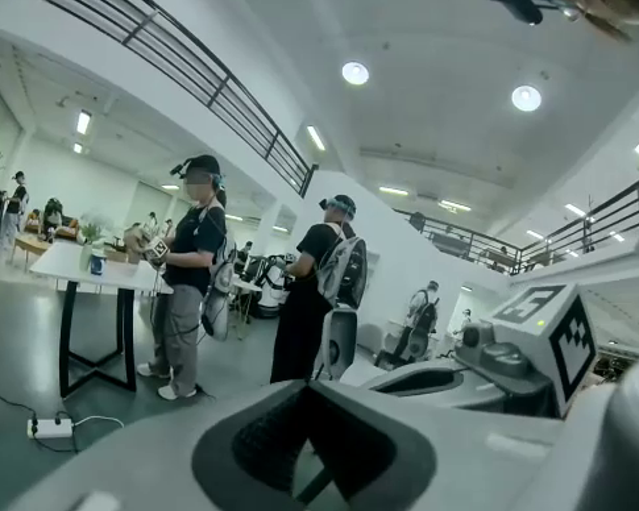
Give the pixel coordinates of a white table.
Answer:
(61, 264)

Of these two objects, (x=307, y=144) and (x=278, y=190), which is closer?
(x=278, y=190)

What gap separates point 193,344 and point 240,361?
2.883 ft

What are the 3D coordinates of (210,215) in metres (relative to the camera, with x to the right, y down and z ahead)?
(-0.567, -0.224, 0.961)

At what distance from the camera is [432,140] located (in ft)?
15.42

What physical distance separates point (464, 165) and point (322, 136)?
4048 millimetres

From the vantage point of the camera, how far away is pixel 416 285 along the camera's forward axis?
11.410 ft

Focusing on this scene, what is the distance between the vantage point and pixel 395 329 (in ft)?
11.03

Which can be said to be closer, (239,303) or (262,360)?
(262,360)

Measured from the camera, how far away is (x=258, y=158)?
10.919 feet

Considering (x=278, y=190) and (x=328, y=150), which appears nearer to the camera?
(x=278, y=190)

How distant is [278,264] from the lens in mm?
3254

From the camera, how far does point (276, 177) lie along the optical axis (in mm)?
3839

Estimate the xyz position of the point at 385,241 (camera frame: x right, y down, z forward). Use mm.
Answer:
(1272, -282, 3812)

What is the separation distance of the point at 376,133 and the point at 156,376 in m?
6.83

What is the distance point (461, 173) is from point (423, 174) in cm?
123.4

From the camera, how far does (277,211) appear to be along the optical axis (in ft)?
13.41

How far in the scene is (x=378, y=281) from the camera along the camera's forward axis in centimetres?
368.2
